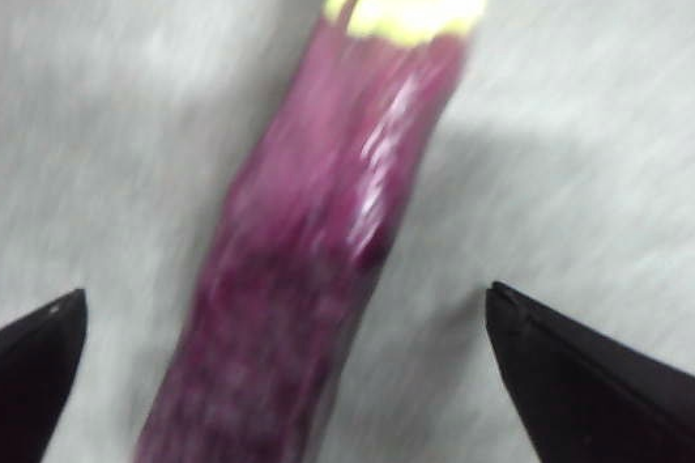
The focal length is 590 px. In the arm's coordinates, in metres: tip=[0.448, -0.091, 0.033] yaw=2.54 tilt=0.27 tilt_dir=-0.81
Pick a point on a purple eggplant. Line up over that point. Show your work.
Purple eggplant: at (318, 198)
Where the gripper would land: (287, 305)
Error right in the image ~ 0.009 m
Error up in the image ~ 0.028 m
Image right, in the arm's axes = (cos(yaw), sin(yaw)) = (cos(2.54), sin(2.54)) = (-0.824, 0.566)
Image up, in the arm's axes = (-sin(yaw), cos(yaw)) = (-0.566, -0.824)
Move = error right * image right + error up * image up = 0.009 * (-0.824, 0.566) + 0.028 * (-0.566, -0.824) = (-0.023, -0.018) m
New position = tip + move = (0.448, -0.091) + (-0.023, -0.018) = (0.425, -0.109) m
Distance to move = sqrt((-0.023)**2 + (-0.018)**2) = 0.029 m
Already lined up (within 0.02 m)? 0.029 >= 0.02, so no
